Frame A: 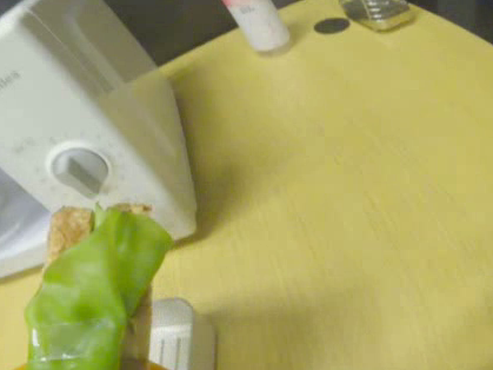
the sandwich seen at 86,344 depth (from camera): 88 mm
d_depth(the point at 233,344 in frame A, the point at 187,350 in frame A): 48 mm
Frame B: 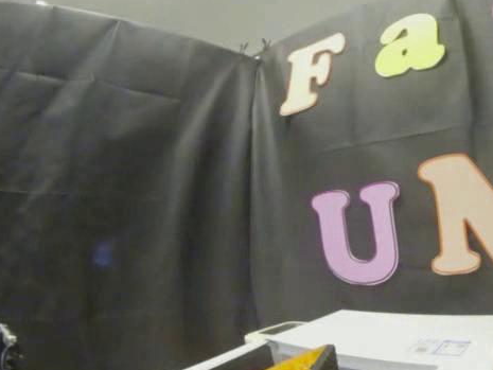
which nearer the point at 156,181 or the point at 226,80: the point at 156,181
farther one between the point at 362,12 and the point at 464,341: the point at 362,12
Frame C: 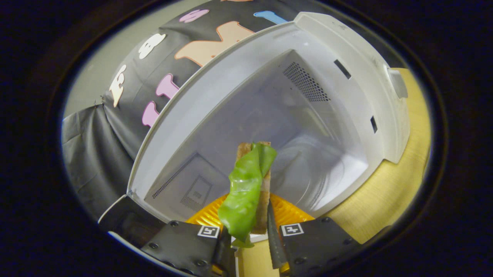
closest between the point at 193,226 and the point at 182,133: the point at 193,226
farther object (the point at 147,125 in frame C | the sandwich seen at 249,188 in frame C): the point at 147,125 in frame C
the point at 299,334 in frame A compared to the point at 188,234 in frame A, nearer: the point at 299,334 in frame A
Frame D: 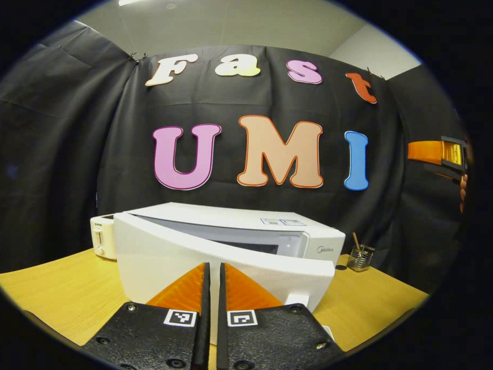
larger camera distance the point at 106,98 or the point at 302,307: the point at 106,98
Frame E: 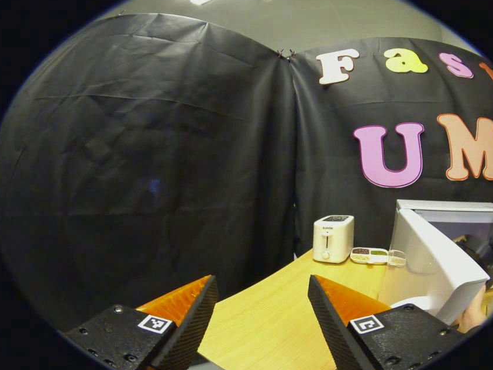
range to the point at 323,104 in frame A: 395 mm
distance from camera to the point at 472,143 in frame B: 641 mm
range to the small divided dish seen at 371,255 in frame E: 534 mm
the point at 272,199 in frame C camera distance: 113 mm
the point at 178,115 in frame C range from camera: 85 mm
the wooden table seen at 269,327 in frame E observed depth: 247 mm
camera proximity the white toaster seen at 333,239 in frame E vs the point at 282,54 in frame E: the white toaster seen at 333,239 in frame E
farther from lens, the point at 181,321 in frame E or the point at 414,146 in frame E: the point at 414,146 in frame E
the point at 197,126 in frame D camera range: 636 mm
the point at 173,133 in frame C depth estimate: 89 mm
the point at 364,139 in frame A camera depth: 342 mm
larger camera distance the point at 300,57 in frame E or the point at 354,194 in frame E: the point at 300,57 in frame E
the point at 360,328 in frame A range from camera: 229 mm
